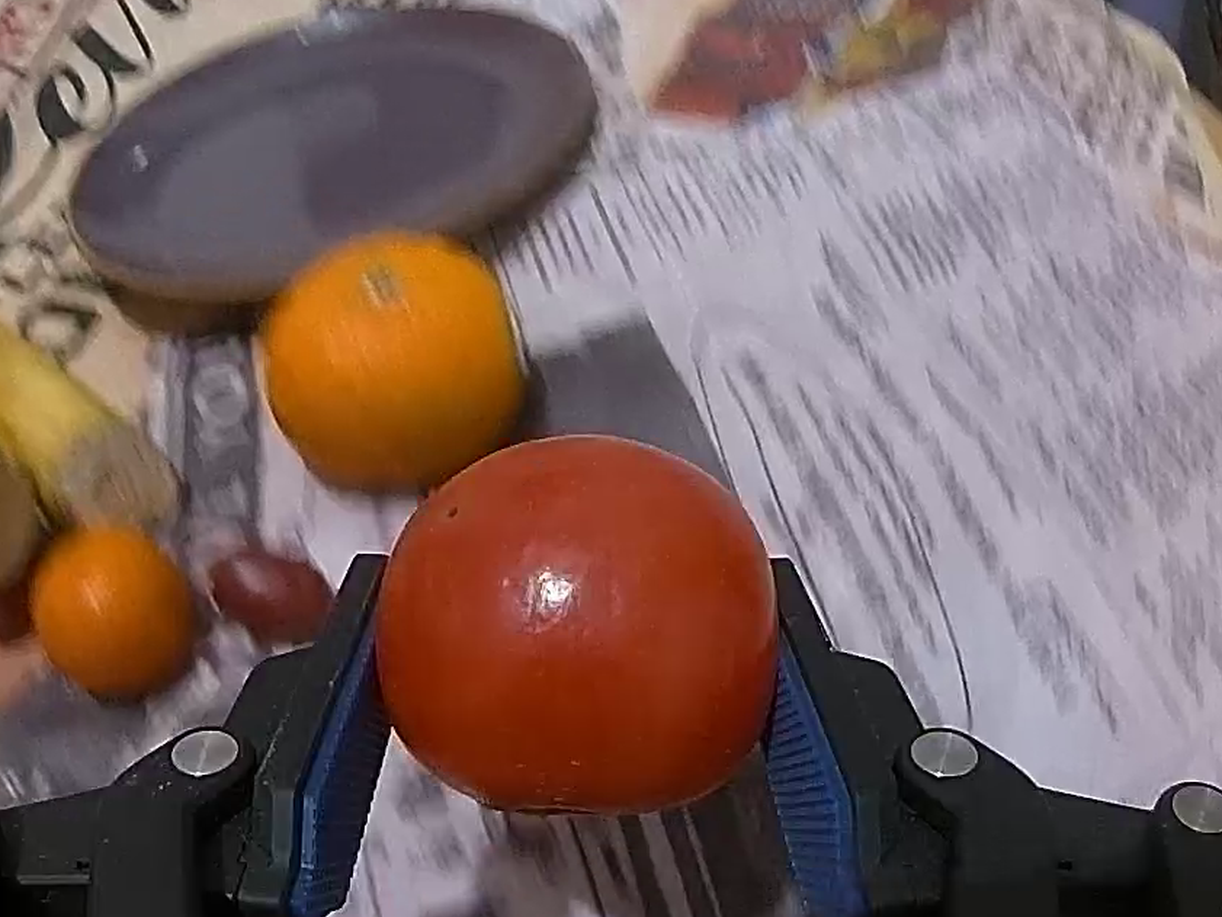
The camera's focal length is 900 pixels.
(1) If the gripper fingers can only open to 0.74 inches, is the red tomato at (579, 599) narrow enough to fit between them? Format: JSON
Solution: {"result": false}
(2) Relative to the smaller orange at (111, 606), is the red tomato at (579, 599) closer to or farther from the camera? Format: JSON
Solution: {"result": "closer"}
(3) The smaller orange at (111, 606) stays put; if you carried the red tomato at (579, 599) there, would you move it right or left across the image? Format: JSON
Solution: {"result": "left"}
